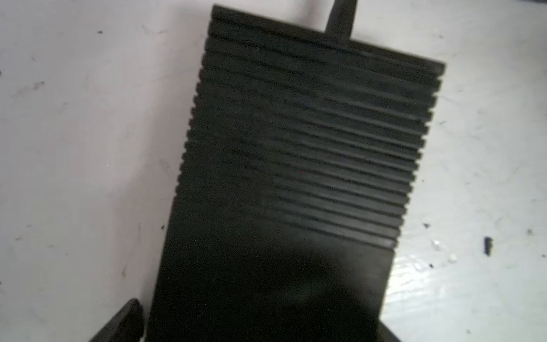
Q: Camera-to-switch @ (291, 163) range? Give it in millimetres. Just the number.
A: 69
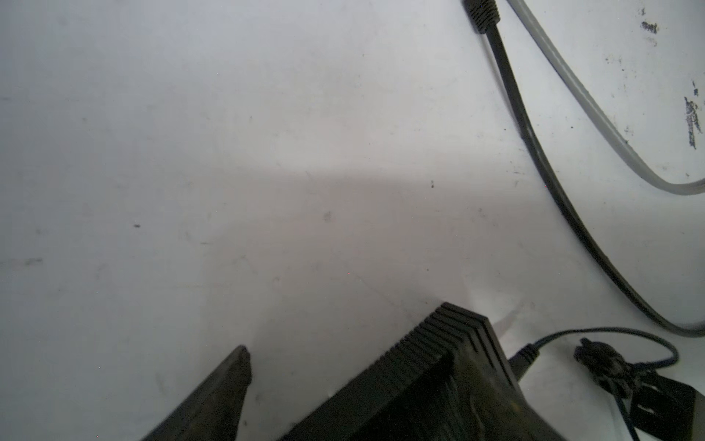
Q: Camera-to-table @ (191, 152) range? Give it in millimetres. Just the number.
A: 100
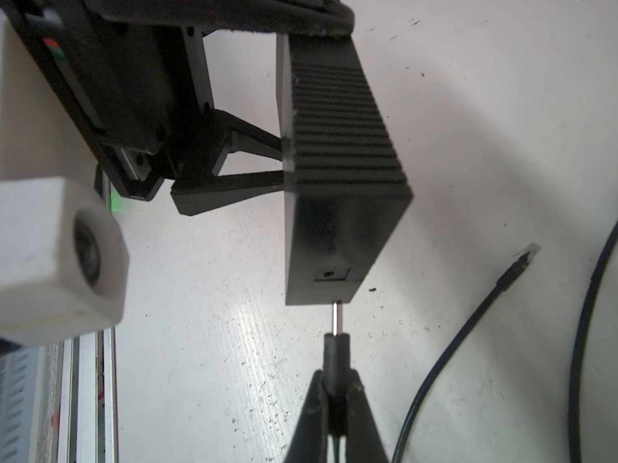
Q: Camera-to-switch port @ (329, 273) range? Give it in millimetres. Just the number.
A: 90
